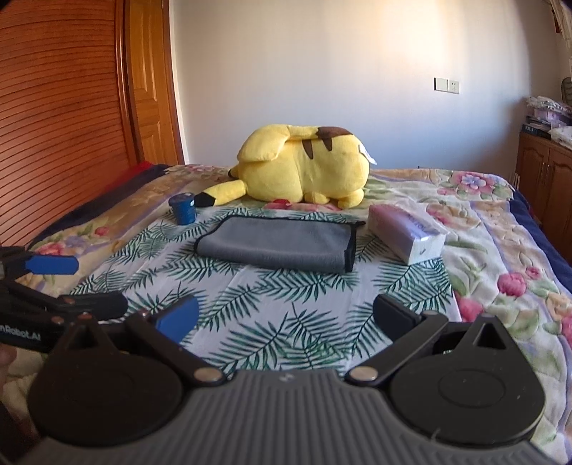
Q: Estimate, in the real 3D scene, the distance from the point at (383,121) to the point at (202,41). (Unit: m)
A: 1.434
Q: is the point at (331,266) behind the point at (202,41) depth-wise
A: no
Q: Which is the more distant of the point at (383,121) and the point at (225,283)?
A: point at (383,121)
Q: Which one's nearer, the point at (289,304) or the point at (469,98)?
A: point at (289,304)
